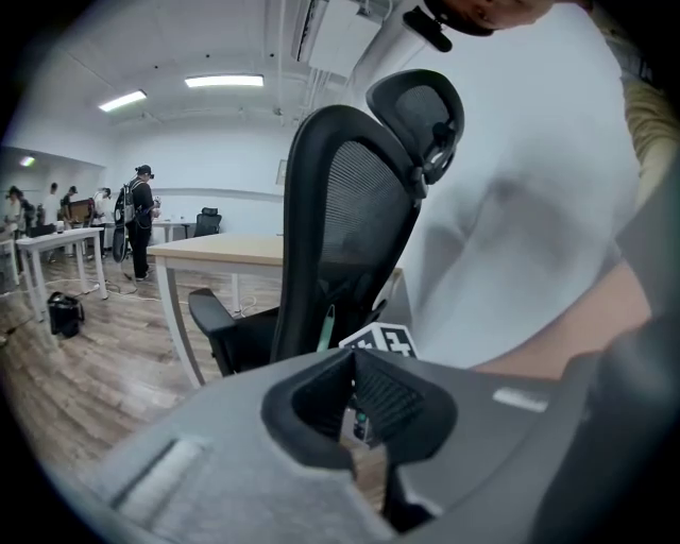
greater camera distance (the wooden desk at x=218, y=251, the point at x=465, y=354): the wooden desk at x=218, y=251
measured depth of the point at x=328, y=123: 149 mm
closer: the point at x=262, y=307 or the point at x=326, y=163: the point at x=326, y=163
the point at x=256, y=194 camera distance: 2852 mm
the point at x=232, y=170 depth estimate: 2472 mm
